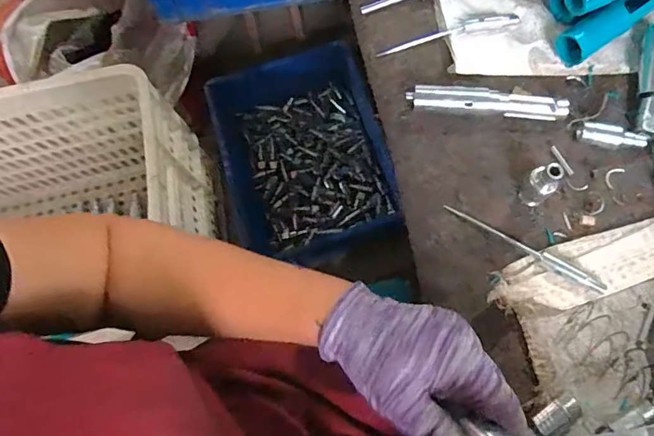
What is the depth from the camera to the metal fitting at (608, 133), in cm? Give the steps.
Edges: (574, 129), (649, 143)
Actual size across the view ≈ 6.2 cm
Size in pixels = sqrt((649 - 574)^2 + (143 - 129)^2) = 76 px
Focal length ≈ 480 px
Depth = focal length * actual size / size in pixels = 480 * 6.2 / 76 = 39.2 cm
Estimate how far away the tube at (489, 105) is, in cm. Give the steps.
Edges: (405, 95), (570, 110)
Actual size across the view ≈ 13.7 cm
Size in pixels = sqrt((570 - 405)^2 + (110 - 95)^2) = 166 px
Depth = focal length * actual size / size in pixels = 480 * 13.7 / 166 = 39.6 cm
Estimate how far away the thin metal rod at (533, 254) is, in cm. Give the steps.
Edges: (444, 208), (607, 290)
Actual size across the view ≈ 13.8 cm
Size in pixels = sqrt((607 - 444)^2 + (290 - 208)^2) = 182 px
Depth = focal length * actual size / size in pixels = 480 * 13.8 / 182 = 36.4 cm
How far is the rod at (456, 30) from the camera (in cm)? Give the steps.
Edges: (377, 52), (520, 19)
Actual size across the view ≈ 13.2 cm
Size in pixels = sqrt((520 - 377)^2 + (52 - 19)^2) = 147 px
Depth = focal length * actual size / size in pixels = 480 * 13.2 / 147 = 43.1 cm
